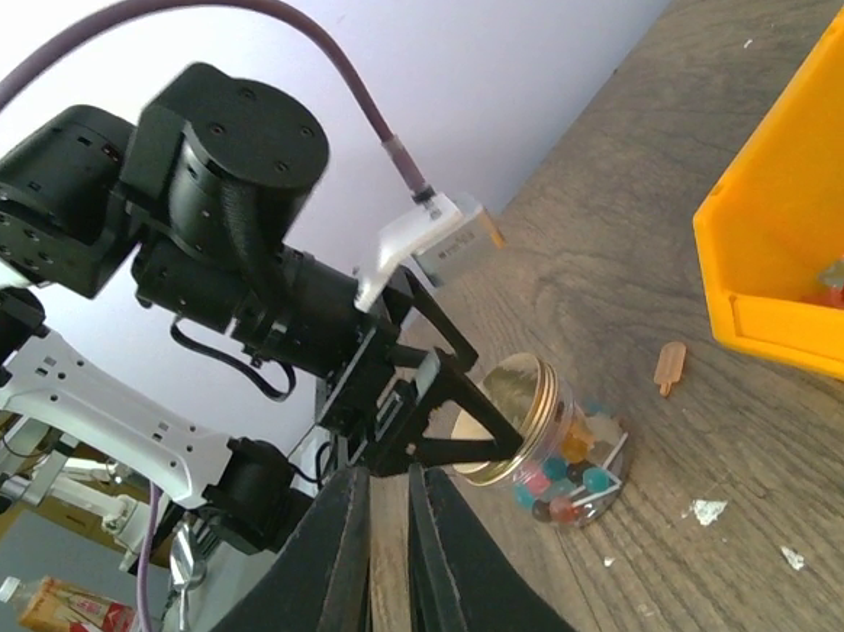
If both were identical tools, which would look larger to this wrist camera, the jar at (566, 473) or the white scrap at (795, 560)?
the white scrap
Turning the picture a quarter turn clockwise, is the white scrap at (795, 560) then above or below the jar at (566, 473)?
below
After mirroring the image top-to-bottom, is the white scrap at (795, 560) on the right or left side?
right
